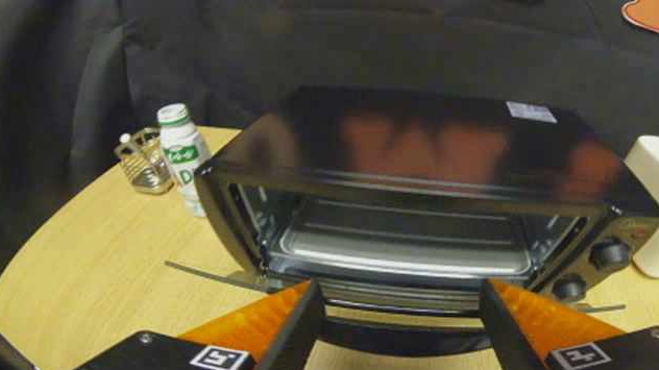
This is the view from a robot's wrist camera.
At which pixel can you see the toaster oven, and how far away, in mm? (x=415, y=200), 216 millimeters
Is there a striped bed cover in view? No
